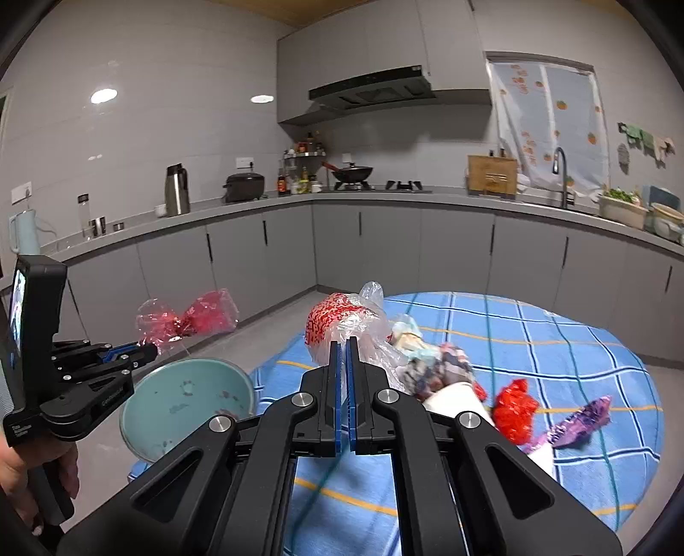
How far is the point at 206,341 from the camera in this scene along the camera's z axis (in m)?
1.380

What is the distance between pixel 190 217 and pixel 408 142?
163.7 cm

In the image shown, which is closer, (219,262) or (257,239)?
(219,262)

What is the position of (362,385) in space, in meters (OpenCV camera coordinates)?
(0.009, 0.037, 0.088)

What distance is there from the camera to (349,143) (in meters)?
2.093

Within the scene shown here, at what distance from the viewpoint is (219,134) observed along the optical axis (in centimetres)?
165.3

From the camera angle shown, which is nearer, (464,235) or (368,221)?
(464,235)

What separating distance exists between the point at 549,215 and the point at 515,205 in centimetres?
19.9

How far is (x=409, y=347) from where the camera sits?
331 millimetres

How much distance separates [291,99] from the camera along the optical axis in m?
1.876

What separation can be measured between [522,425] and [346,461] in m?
0.173

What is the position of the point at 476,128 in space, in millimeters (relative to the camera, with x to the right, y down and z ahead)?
(987, -1083, 1465)

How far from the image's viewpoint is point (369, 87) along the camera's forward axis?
1436 mm

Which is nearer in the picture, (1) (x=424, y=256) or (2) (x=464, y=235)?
(2) (x=464, y=235)

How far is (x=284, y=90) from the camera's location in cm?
187.7

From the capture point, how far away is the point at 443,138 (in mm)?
1640

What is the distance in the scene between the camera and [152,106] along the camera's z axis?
3.767ft

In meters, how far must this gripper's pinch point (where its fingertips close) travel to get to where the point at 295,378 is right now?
0.221

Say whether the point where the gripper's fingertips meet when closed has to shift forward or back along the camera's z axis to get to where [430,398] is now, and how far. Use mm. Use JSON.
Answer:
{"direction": "forward", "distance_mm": 90}

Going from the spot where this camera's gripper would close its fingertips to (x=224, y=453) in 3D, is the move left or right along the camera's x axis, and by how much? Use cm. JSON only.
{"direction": "left", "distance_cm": 3.2}

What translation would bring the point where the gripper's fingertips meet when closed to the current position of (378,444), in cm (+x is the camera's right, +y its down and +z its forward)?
(1.1, 1.1, -6.4)

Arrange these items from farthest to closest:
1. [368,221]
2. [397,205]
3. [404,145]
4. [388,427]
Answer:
[404,145]
[368,221]
[397,205]
[388,427]

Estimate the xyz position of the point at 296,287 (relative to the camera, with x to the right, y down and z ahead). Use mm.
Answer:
(-302, 52, 1899)

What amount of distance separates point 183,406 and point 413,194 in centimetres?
141.0

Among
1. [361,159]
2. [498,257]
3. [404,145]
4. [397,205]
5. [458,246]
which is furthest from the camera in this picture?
[361,159]

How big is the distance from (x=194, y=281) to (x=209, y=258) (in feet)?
0.472

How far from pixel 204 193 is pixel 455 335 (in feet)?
6.227
